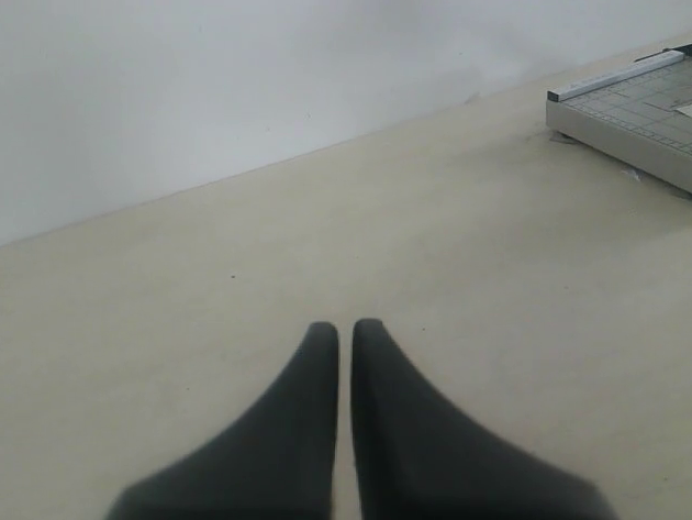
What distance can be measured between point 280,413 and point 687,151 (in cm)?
47.8

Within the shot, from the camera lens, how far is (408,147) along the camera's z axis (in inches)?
25.77

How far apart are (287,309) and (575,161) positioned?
1.073 ft

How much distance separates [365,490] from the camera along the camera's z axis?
0.096 metres

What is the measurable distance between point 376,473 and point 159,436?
32.3 centimetres

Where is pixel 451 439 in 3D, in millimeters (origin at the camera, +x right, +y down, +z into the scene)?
(13, 23, 70)

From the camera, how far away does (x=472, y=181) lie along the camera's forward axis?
0.552m

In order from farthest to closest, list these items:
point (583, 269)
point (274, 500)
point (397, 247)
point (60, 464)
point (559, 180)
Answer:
1. point (559, 180)
2. point (397, 247)
3. point (583, 269)
4. point (60, 464)
5. point (274, 500)

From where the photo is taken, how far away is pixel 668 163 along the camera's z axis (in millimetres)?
457

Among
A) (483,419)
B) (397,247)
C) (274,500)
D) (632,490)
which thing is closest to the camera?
(274,500)

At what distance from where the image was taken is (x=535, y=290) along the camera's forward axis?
0.398 metres

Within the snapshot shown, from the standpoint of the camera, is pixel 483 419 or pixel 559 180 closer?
pixel 483 419

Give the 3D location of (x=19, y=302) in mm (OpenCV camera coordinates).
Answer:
(-319, 41, 536)

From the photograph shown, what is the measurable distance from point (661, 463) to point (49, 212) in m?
0.645

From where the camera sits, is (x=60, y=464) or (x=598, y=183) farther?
(x=598, y=183)

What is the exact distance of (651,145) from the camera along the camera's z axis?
0.468 metres

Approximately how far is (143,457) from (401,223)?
29.1 cm

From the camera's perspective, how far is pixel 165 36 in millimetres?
573

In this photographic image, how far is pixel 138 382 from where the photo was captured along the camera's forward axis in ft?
1.326

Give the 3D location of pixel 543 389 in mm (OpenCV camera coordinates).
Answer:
(116, 76, 326)

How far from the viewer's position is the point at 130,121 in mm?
611

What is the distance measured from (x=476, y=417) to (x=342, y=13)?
0.486 meters

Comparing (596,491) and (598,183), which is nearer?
(596,491)
